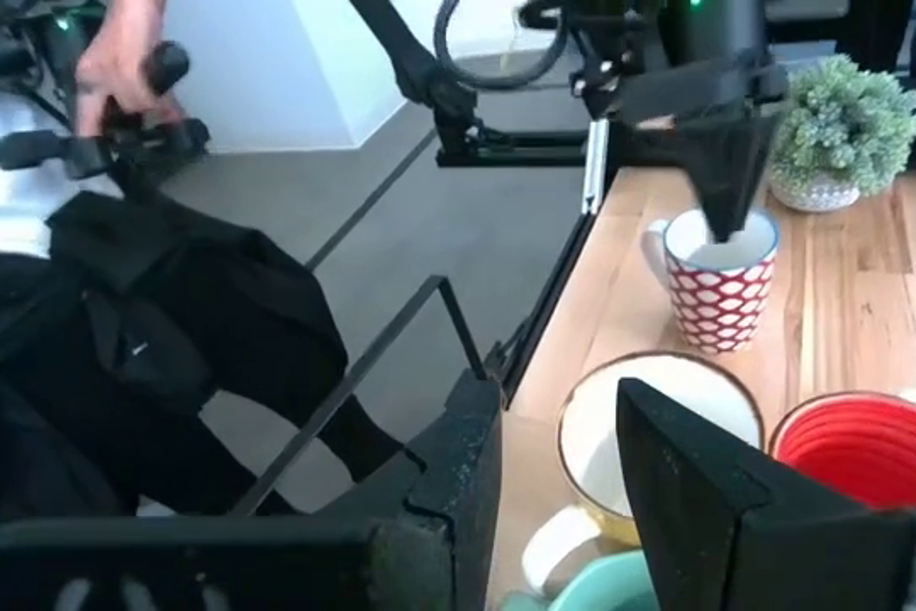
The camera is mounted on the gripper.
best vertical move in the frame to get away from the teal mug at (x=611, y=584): up
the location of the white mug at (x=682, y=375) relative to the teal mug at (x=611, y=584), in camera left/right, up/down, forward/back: 4 cm right, 8 cm up and 4 cm forward
